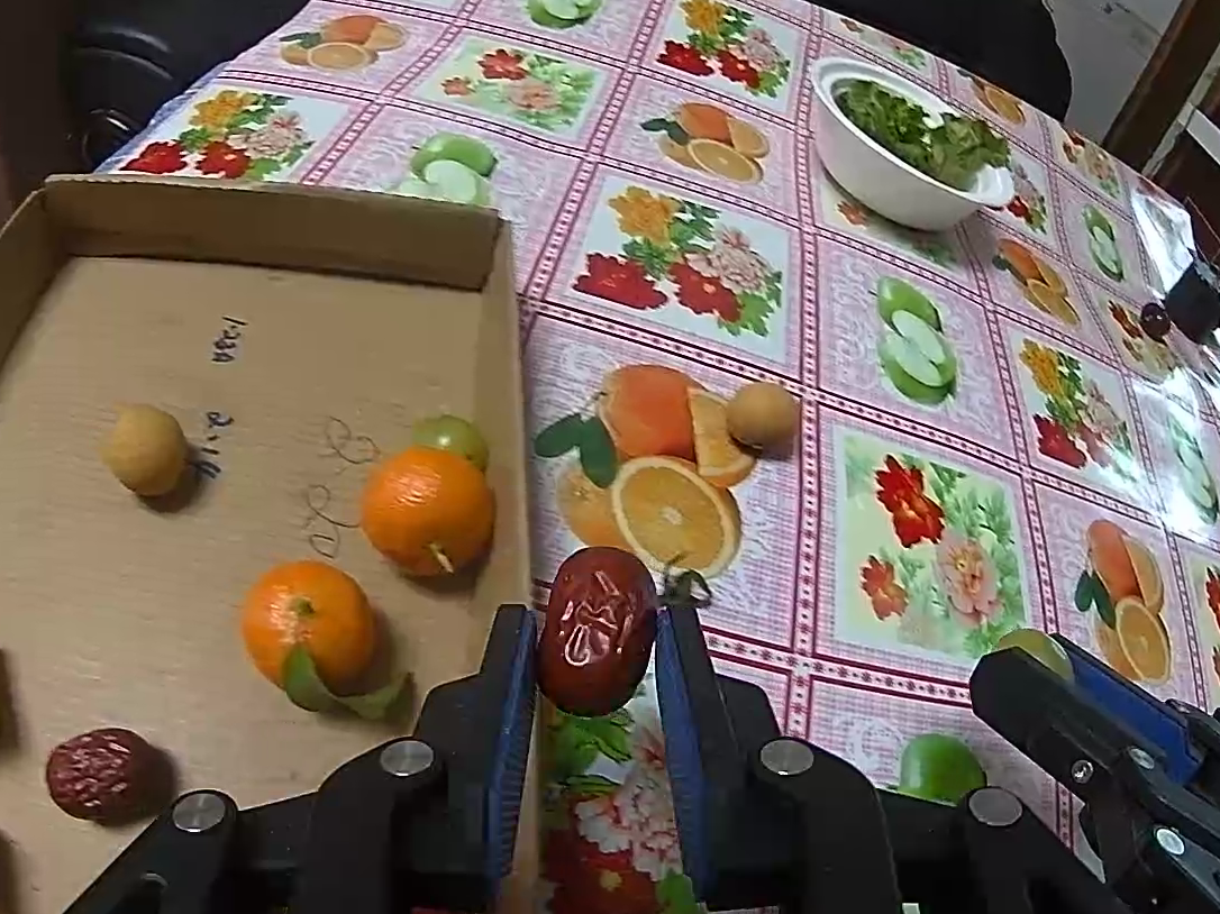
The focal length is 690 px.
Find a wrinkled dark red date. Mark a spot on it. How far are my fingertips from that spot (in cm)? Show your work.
Where the fingertips would meet: pixel (592, 628), depth ≈ 13.1 cm
Wrinkled dark red date: pixel (594, 627), depth ≈ 11.6 cm
Ahead = object depth - fingertip depth = 11.6 - 13.1 = -1.5 cm
Right of the fingertips ≈ 0.0 cm
Down from the fingertips ≈ -0.4 cm
Distance = √(ahead² + right² + down²) = √((-1.5)² + 0.0² + (-0.4)²) = 1.6 cm
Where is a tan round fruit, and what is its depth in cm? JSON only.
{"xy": [144, 447], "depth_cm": 17.1}
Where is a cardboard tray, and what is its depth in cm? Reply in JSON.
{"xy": [269, 222], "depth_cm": 23.6}
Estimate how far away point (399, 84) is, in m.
0.351
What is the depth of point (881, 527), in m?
0.250
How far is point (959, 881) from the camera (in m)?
0.061
